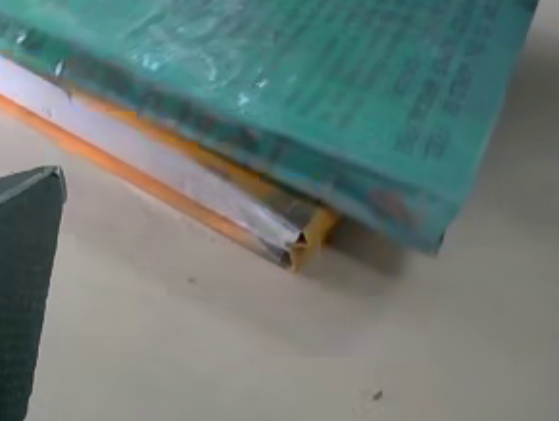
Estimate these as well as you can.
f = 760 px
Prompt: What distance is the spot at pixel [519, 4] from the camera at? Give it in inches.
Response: 11.3 inches

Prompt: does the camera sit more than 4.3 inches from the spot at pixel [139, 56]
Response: yes

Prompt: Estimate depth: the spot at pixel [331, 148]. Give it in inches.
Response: 8.9 inches

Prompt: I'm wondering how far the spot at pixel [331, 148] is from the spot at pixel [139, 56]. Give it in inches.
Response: 2.7 inches

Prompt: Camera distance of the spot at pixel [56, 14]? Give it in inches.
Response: 9.8 inches

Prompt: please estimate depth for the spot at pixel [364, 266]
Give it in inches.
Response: 9.8 inches

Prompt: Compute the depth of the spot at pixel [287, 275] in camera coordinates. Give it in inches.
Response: 9.5 inches

